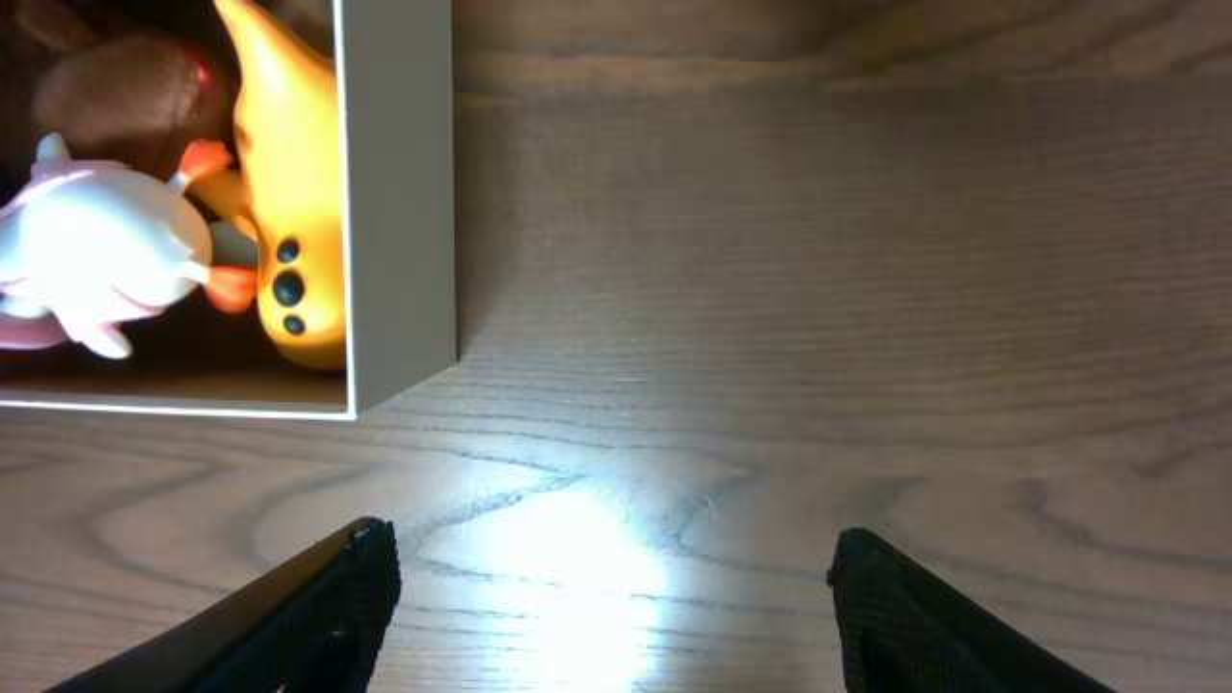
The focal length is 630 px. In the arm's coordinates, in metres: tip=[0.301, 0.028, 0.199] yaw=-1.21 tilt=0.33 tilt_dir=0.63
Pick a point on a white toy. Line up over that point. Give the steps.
White toy: at (97, 243)
Going straight down, the gripper lands at: (652, 369)
Offset right in the image ~ -0.187 m
Offset up in the image ~ 0.056 m
Image right, in the arm's axes = (cos(yaw), sin(yaw)) = (cos(-1.21), sin(-1.21)) = (0.353, -0.936)
Image up, in the arm's axes = (-sin(yaw), cos(yaw)) = (0.936, 0.353)
Move = offset right * image right + offset up * image up = -0.187 * (0.353, -0.936) + 0.056 * (0.936, 0.353) = (-0.014, 0.195) m
Goal = tip + move = (0.301, 0.028) + (-0.014, 0.195) = (0.287, 0.223) m
Distance to move = sqrt((-0.014)**2 + 0.195**2) = 0.196 m
Lined up to begin with (within 0.02 m)? 0.196 >= 0.02, so no
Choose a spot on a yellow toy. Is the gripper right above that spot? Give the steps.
Yellow toy: at (289, 174)
Going straight down, the gripper lands at: (652, 369)
Offset right in the image ~ -0.141 m
Offset up in the image ~ 0.084 m
Image right, in the arm's axes = (cos(yaw), sin(yaw)) = (cos(-1.21), sin(-1.21)) = (0.353, -0.936)
Image up, in the arm's axes = (-sin(yaw), cos(yaw)) = (0.936, 0.353)
Move = offset right * image right + offset up * image up = -0.141 * (0.353, -0.936) + 0.084 * (0.936, 0.353) = (0.029, 0.162) m
Goal = tip + move = (0.301, 0.028) + (0.029, 0.162) = (0.330, 0.190) m
Distance to move = sqrt(0.029**2 + 0.162**2) = 0.165 m
Lined up (within 0.02 m)? 0.165 >= 0.02, so no
